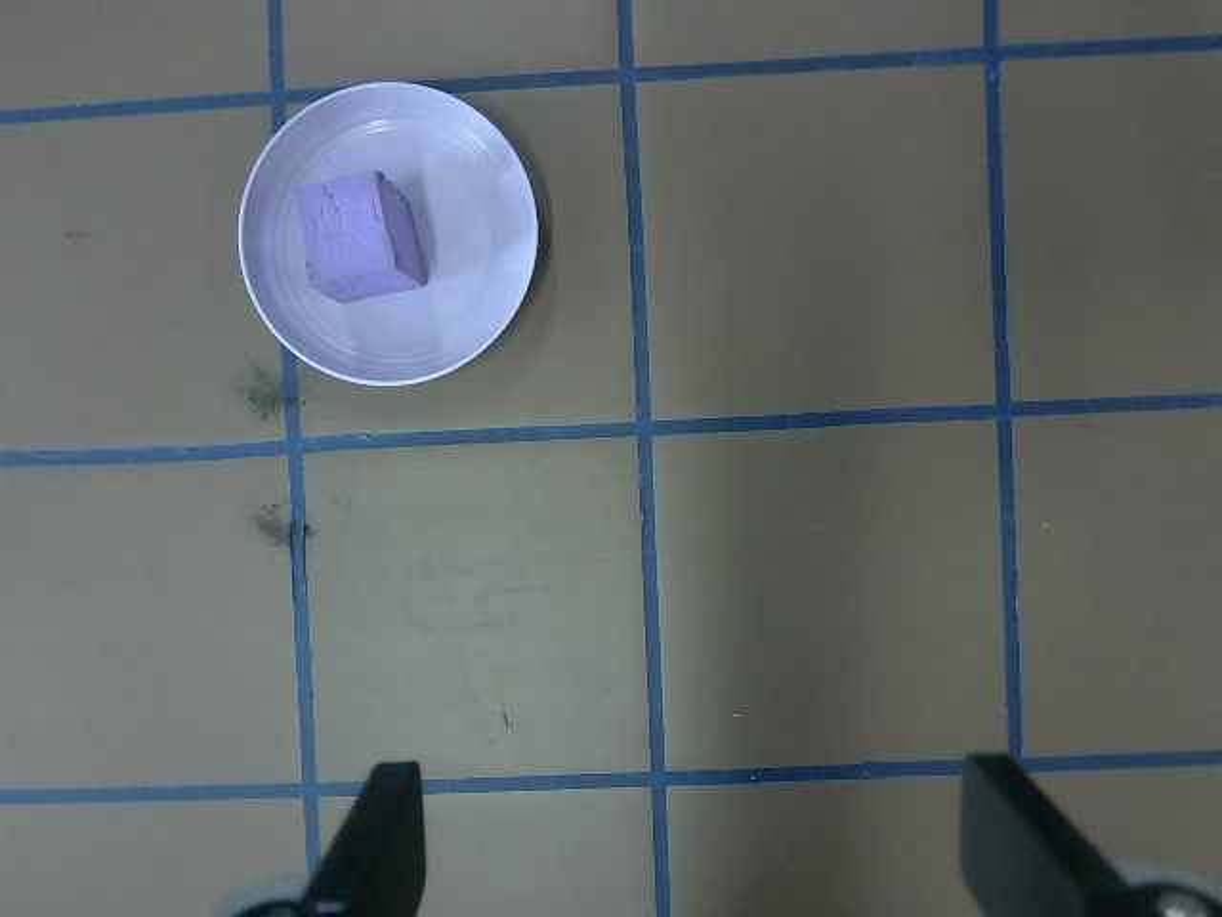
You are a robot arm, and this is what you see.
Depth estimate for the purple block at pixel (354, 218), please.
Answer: I'd say 0.541 metres.
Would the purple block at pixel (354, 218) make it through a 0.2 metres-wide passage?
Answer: Yes
